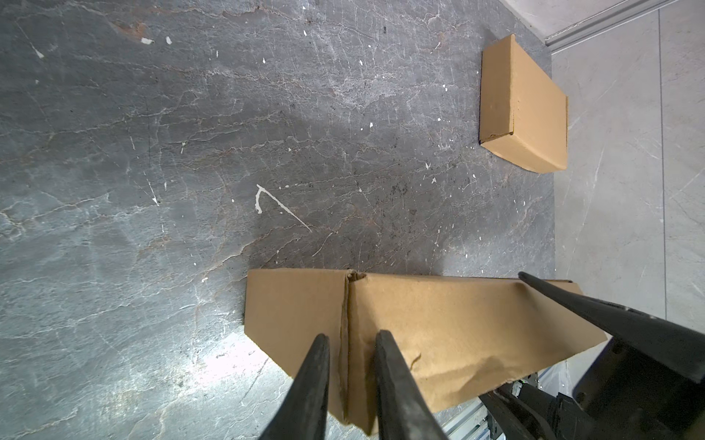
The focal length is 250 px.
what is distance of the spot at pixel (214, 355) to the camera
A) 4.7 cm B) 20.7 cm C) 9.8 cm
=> B) 20.7 cm
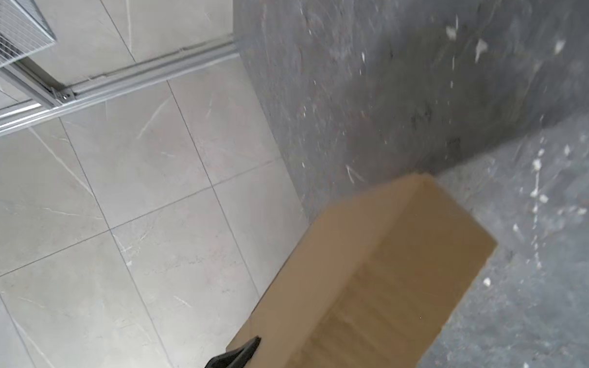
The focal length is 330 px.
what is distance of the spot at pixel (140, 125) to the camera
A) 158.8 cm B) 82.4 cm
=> B) 82.4 cm
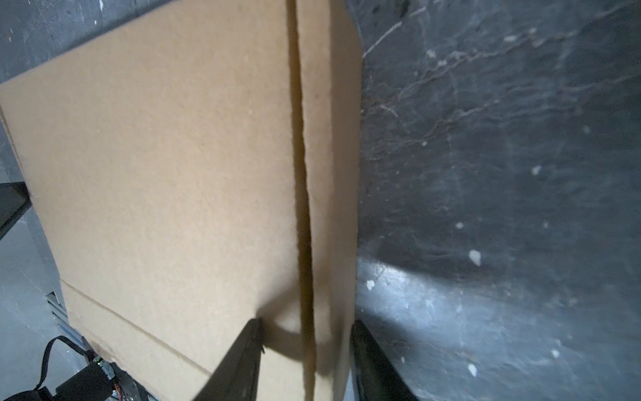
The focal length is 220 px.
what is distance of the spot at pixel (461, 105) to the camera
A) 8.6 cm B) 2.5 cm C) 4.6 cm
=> A) 8.6 cm
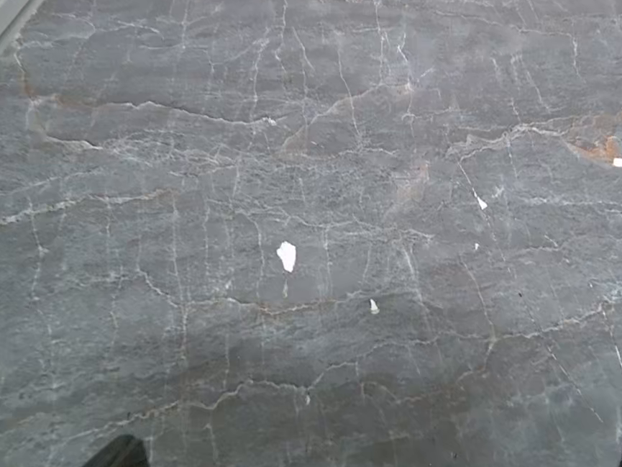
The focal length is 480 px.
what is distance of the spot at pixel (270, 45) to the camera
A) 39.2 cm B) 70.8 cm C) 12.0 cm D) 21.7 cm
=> D) 21.7 cm
